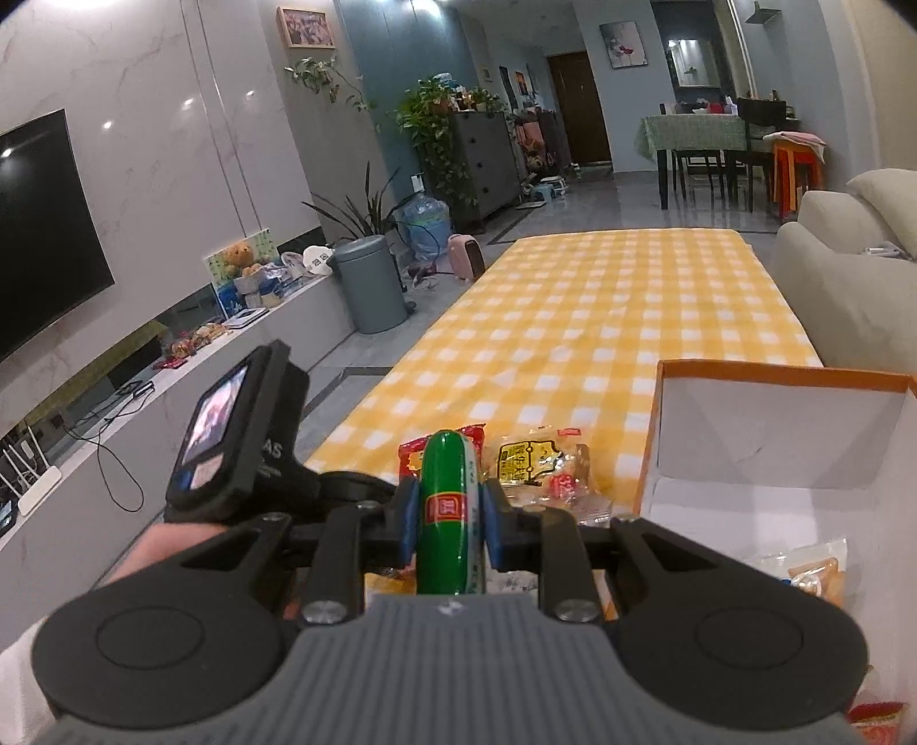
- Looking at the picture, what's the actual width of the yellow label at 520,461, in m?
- 0.05 meters
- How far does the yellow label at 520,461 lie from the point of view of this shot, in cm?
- 34 centimeters
